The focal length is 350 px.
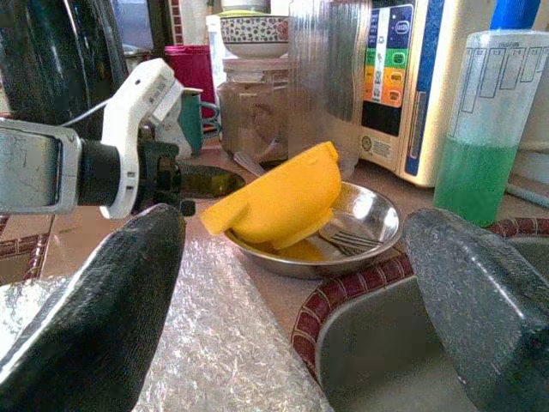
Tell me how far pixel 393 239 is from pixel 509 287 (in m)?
0.206

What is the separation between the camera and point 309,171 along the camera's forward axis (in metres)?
0.260

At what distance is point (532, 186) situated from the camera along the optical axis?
414mm

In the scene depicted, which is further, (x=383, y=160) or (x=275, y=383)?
(x=383, y=160)

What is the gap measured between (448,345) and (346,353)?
0.220 meters

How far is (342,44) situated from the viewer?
0.388m

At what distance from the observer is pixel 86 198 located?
0.227 meters

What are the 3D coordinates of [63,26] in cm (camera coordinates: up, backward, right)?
(19.1, -37.7, -23.3)

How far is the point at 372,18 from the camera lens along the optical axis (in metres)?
0.392

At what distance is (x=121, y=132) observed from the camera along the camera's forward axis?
237mm

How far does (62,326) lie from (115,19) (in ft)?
1.461

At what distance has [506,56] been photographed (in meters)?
0.269

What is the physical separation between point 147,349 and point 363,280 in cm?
22.7

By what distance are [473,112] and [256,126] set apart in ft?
0.841

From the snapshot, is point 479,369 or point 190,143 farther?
point 190,143

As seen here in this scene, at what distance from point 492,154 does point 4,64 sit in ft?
1.713

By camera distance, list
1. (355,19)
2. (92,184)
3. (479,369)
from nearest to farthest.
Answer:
(479,369) < (92,184) < (355,19)

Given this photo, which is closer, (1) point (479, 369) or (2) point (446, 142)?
(1) point (479, 369)

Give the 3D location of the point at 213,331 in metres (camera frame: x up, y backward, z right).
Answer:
(-0.077, -0.200, -0.036)

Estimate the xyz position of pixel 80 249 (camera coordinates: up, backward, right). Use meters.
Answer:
(-0.045, -0.311, -0.177)

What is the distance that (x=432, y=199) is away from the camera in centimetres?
38.4

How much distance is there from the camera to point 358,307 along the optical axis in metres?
0.269

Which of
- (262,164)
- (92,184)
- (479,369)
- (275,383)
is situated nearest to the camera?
(479,369)
